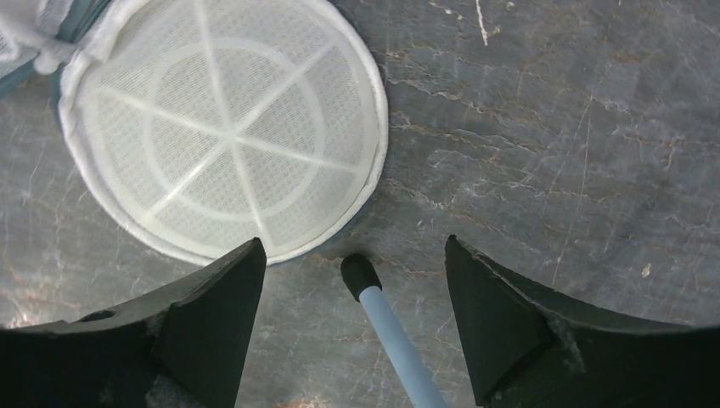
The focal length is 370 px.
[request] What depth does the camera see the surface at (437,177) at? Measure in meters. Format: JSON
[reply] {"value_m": 0.222}
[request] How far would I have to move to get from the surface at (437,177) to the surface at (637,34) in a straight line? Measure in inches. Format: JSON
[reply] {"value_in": 5.5}
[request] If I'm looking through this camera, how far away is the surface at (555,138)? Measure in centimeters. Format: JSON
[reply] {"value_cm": 22.3}
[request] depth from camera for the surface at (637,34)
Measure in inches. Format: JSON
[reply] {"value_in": 8.3}
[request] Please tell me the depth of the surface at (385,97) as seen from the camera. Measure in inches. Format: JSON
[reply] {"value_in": 7.8}
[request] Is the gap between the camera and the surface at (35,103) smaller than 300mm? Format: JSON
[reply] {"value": true}
